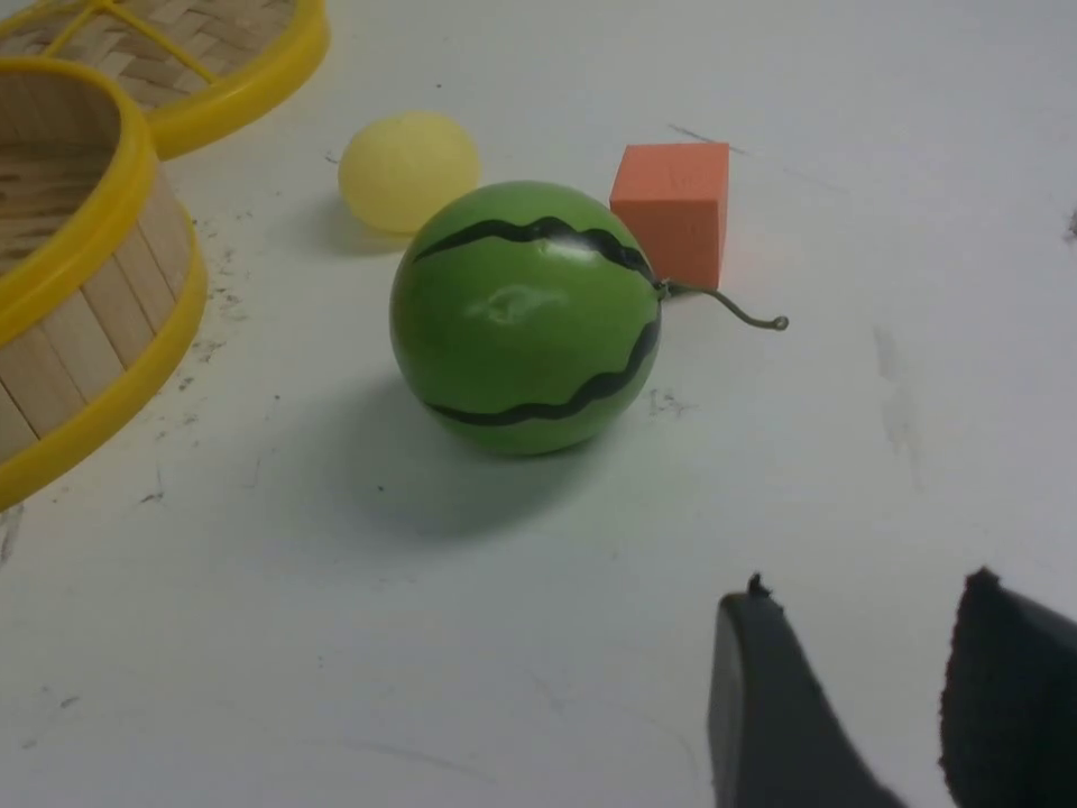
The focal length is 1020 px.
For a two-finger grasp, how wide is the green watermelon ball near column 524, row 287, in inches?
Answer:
2.8 inches
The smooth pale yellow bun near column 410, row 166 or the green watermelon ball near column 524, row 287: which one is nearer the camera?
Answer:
The green watermelon ball
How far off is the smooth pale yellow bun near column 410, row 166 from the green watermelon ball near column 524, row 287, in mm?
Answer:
143 millimeters
